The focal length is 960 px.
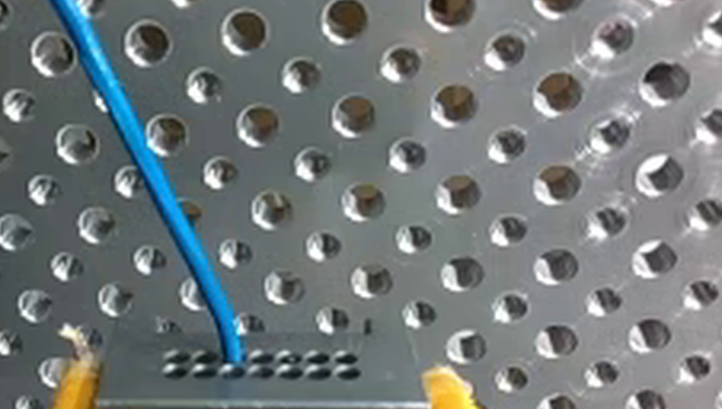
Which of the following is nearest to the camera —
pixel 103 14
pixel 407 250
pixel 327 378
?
pixel 327 378

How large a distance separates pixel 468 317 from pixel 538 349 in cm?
1.9

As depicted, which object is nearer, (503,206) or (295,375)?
(295,375)

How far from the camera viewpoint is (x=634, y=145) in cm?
20.2

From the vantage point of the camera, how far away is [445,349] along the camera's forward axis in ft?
0.74

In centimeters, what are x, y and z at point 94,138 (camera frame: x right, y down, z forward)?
(-5.8, -1.4, 20.4)

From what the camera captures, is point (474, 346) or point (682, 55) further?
point (474, 346)

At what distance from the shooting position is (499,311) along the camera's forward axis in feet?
0.73

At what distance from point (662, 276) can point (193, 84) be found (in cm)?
10.9

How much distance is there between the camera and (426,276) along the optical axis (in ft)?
0.71

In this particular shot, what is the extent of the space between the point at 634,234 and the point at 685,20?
4.6cm

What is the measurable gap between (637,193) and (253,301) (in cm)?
8.5

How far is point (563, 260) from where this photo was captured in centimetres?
22.0

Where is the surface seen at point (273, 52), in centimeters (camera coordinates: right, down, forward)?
(-1.8, -3.0, 19.3)

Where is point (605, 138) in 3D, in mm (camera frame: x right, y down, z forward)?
(49, -13, 204)

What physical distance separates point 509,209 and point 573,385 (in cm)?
5.0

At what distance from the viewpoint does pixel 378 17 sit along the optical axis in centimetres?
19.0

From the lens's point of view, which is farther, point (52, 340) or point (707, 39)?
point (52, 340)

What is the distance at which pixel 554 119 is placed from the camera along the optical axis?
199 millimetres

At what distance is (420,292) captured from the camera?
21.8cm

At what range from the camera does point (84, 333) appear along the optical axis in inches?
8.75

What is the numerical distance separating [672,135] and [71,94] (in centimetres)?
12.2

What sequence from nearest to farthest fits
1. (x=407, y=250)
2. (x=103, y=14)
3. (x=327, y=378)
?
(x=327, y=378) → (x=103, y=14) → (x=407, y=250)
